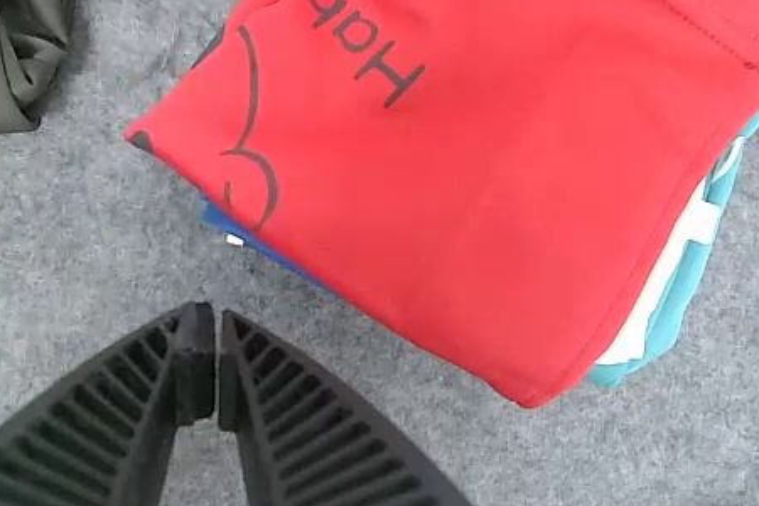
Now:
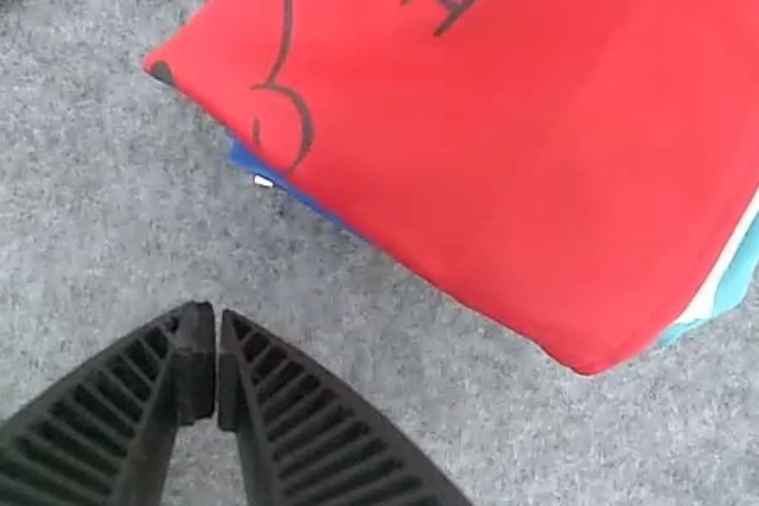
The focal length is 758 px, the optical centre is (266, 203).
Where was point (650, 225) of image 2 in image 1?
[577, 269]
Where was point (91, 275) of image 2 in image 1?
[74, 332]
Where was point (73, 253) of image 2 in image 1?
[56, 311]
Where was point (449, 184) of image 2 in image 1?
[400, 236]
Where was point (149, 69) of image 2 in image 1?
[129, 138]
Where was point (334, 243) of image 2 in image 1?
[301, 298]
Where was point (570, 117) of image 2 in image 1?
[504, 175]
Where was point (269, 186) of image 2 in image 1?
[239, 245]
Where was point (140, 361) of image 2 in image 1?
on the gripper
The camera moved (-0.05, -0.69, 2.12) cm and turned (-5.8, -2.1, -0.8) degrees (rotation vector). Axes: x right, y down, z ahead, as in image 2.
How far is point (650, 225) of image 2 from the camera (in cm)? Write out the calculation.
Same point in image 1: (577, 269)
Lens distortion: small
Without the rotation = (577, 269) rotated by (5.8, 2.1, 0.8) degrees = (608, 197)
Shift in x = 608 - 650 = -42 px
Pixels from centre = 608 - 266 = 342 px
Depth = (focal length * move right - pixels from centre * move ahead) / shift = (758 * (-0.05) - 342 * 2.12) / (-42) = (-37.9 - 725.04) / (-42) = -762.94 / (-42) = 18.2 cm
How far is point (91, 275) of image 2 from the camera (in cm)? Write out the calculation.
Same point in image 1: (74, 332)
Lens distortion: small
Without the rotation = (74, 332) rotated by (5.8, 2.1, 0.8) degrees = (104, 251)
Shift in y = 251 - 275 = -24 px
Pixels from centre = 251 - 203 = 48 px
Depth = (focal length * move down - pixels from centre * move ahead) / shift = (758 * (-0.69) - 48 * 2.12) / (-24) = (-523.02 - 101.76) / (-24) = -624.78 / (-24) = 26.0 cm
